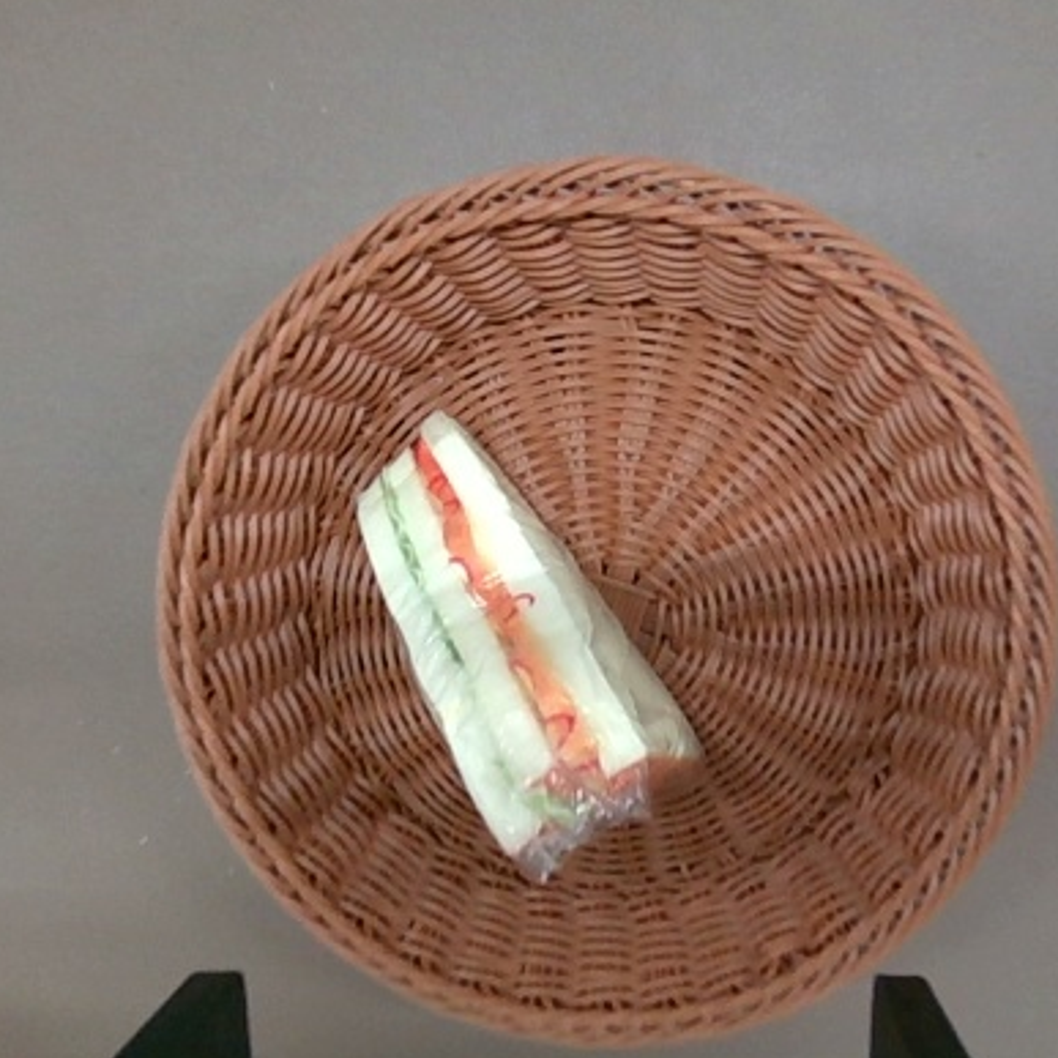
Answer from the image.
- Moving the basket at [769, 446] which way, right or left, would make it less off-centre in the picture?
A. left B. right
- A
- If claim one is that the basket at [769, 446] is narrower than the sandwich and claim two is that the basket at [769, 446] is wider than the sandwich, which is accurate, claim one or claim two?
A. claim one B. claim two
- B
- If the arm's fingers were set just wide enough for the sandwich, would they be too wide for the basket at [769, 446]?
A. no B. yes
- A
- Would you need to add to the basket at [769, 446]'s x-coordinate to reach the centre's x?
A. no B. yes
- A
